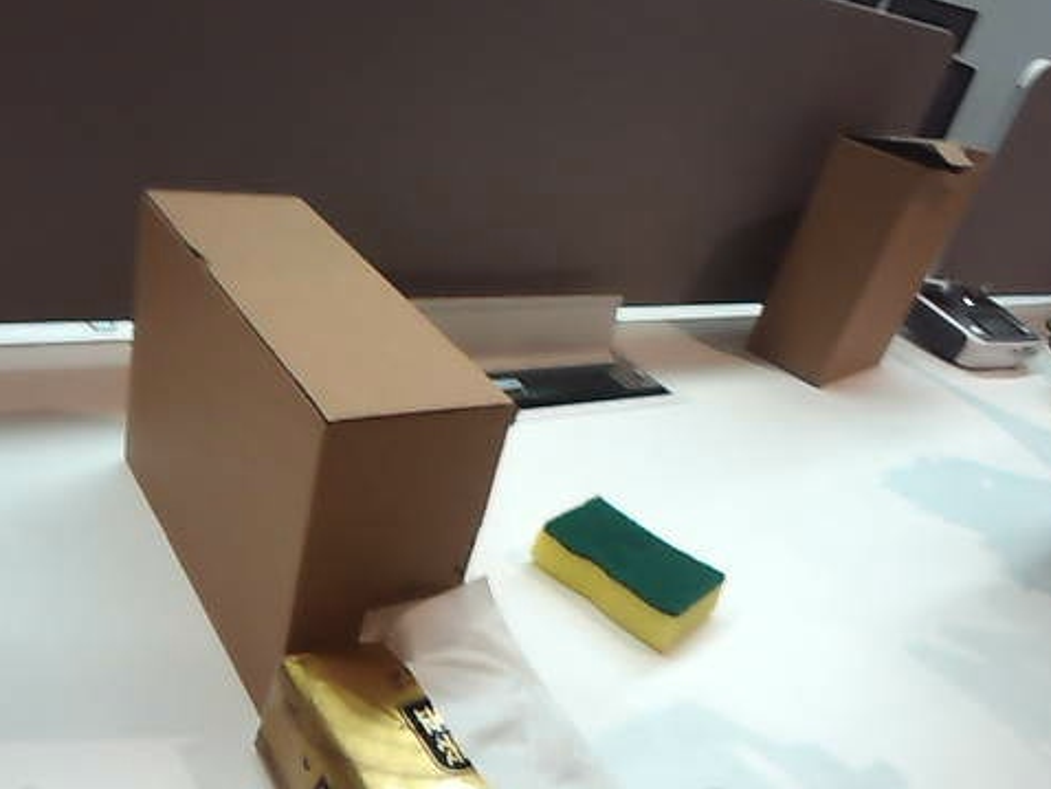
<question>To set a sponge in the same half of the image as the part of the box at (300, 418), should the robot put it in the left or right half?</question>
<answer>left</answer>
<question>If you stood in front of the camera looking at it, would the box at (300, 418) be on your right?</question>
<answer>yes</answer>
